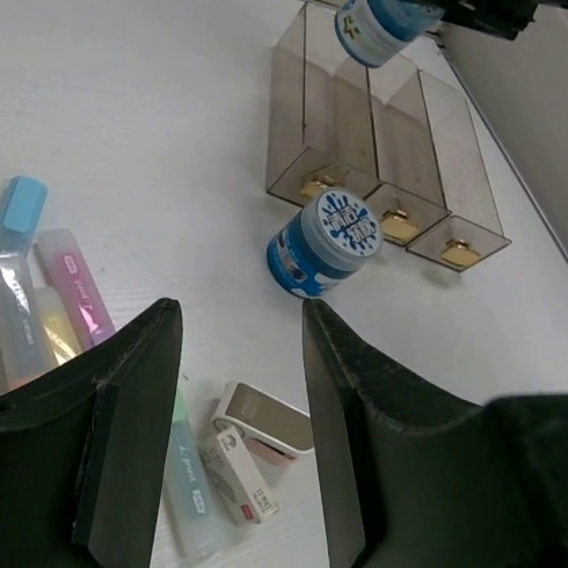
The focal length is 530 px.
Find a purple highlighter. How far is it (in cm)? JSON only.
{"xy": [63, 259], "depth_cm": 33.0}
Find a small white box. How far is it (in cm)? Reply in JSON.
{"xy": [228, 462], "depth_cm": 30.3}
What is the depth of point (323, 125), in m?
0.557
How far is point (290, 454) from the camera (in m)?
0.320
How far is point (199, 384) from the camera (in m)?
0.349
